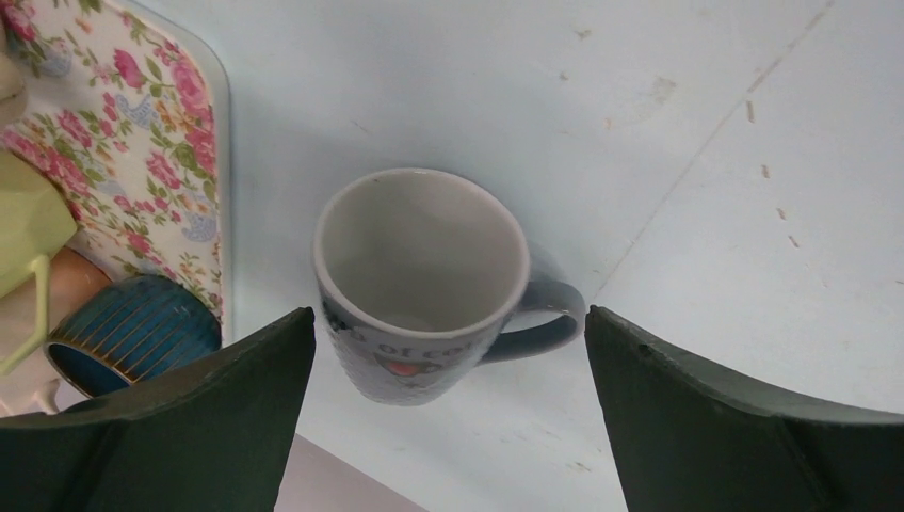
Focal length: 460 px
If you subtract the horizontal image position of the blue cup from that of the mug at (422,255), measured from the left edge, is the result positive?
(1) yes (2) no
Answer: (1)
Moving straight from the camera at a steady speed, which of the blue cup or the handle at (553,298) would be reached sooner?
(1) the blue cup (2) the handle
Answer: (2)
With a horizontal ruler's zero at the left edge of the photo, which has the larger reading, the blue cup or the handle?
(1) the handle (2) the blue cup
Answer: (1)
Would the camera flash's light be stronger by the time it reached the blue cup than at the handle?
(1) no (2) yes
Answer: (1)
